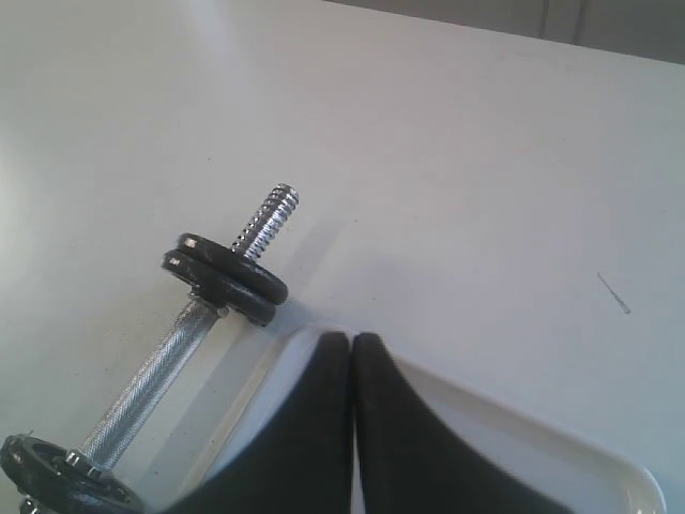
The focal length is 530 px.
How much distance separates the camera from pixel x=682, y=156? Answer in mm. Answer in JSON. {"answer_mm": 448}
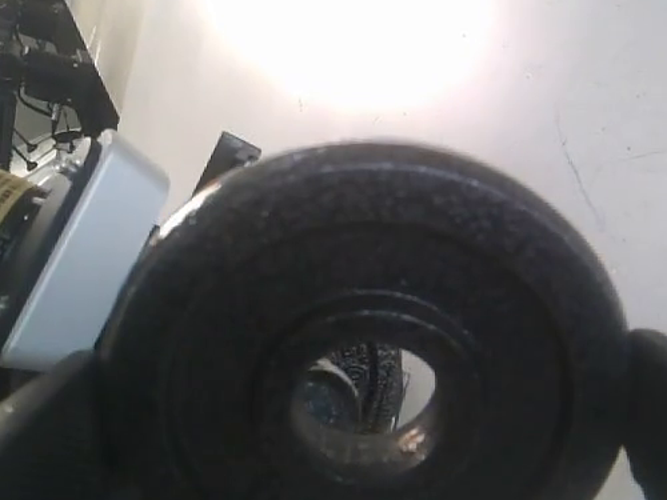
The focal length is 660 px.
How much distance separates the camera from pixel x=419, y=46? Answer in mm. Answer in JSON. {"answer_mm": 351}
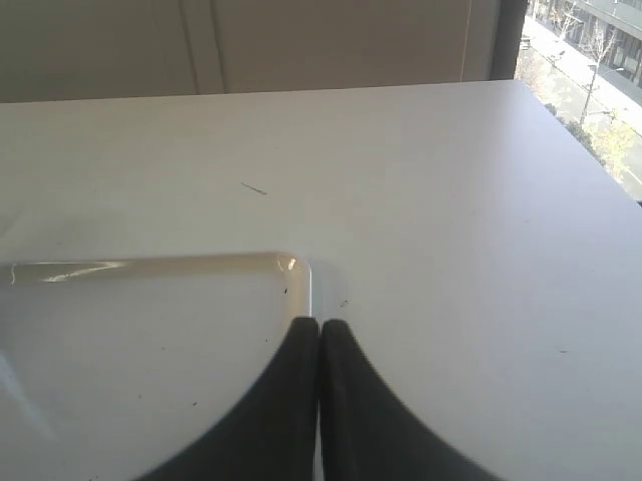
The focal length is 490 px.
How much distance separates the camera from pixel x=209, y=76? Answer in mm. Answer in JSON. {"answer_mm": 768}
